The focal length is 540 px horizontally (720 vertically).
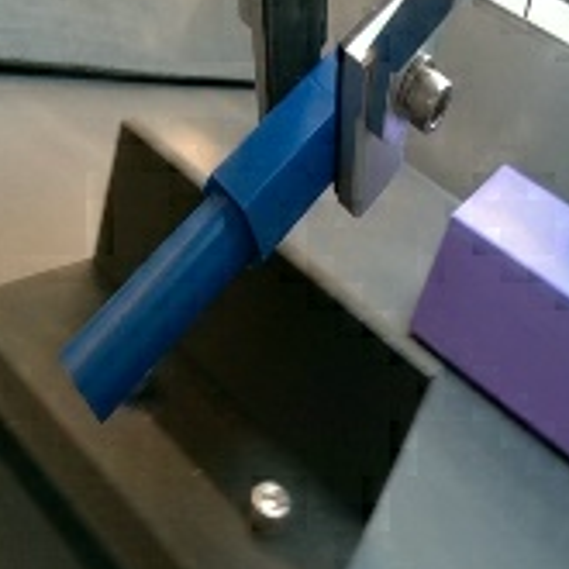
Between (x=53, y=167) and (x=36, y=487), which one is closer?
(x=36, y=487)

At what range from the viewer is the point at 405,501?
7.28 inches

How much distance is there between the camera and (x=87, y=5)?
1.174 feet

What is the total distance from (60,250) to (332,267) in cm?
14.6

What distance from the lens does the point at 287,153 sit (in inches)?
5.02

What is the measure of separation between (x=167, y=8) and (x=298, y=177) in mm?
345

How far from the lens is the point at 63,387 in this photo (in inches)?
5.89

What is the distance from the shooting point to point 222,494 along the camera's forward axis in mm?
145

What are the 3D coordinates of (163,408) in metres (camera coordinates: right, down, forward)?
(-0.035, 0.027, 0.159)

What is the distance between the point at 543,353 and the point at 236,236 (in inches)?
7.01

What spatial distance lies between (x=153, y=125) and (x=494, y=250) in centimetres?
21.3

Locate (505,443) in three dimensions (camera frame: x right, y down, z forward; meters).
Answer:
(0.099, 0.053, 0.240)

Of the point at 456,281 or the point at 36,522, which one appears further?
the point at 456,281

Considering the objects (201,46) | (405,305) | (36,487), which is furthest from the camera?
(201,46)

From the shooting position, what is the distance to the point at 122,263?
190mm

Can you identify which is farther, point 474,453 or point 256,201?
point 474,453

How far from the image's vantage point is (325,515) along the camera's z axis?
0.155 meters

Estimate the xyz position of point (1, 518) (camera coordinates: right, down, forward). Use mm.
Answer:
(-64, 40, 124)

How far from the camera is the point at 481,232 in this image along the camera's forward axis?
0.822ft

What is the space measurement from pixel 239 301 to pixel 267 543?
54 mm

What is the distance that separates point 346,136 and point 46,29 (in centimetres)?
27.2

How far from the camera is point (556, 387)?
0.800ft

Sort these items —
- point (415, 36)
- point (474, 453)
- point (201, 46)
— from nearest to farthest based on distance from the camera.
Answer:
1. point (415, 36)
2. point (474, 453)
3. point (201, 46)
